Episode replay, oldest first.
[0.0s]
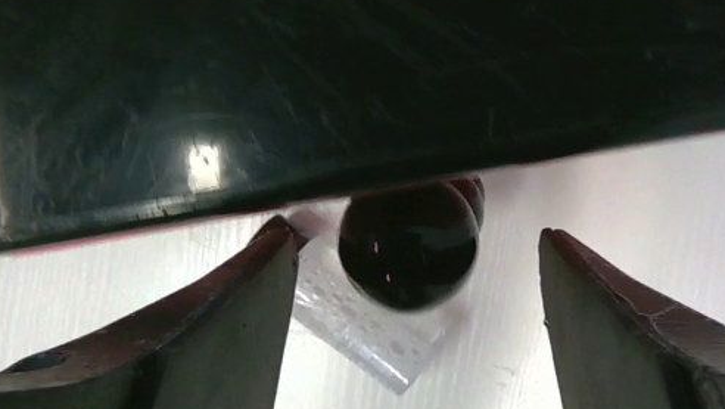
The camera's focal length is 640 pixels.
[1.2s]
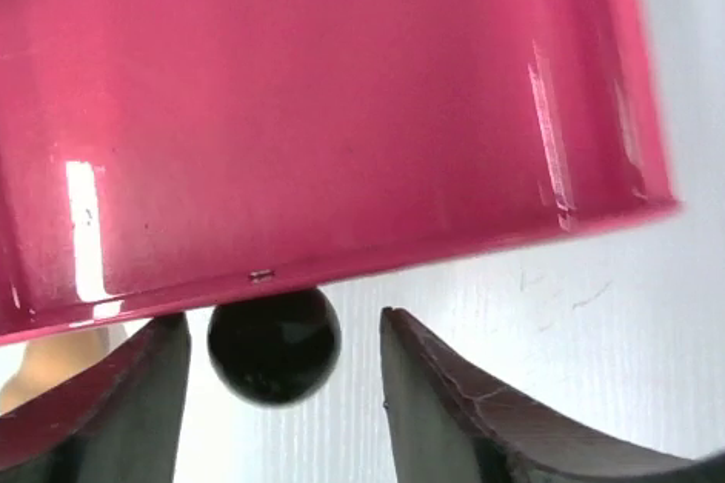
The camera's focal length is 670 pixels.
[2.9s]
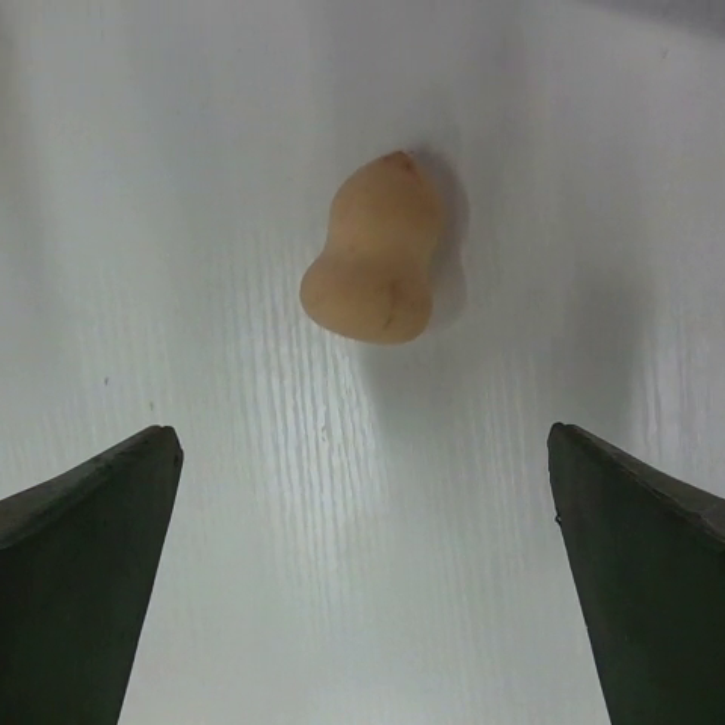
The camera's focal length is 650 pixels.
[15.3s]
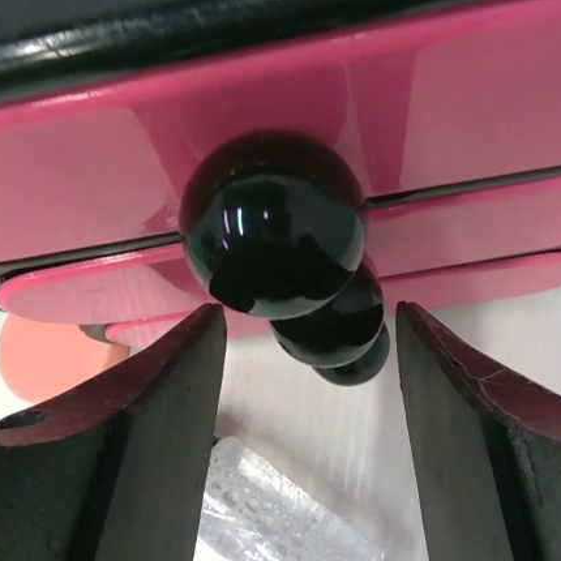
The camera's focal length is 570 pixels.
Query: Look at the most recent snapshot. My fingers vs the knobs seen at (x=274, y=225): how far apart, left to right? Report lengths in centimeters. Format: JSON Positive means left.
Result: {"left_cm": 0.4}
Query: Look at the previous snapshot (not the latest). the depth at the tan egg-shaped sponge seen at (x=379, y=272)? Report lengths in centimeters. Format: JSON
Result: {"result_cm": 18.1}
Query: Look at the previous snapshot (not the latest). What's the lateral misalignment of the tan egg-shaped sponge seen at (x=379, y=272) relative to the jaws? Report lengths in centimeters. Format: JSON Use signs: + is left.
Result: {"left_cm": -0.6}
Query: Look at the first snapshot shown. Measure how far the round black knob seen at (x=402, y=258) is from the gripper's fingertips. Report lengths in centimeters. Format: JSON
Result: {"result_cm": 1.1}
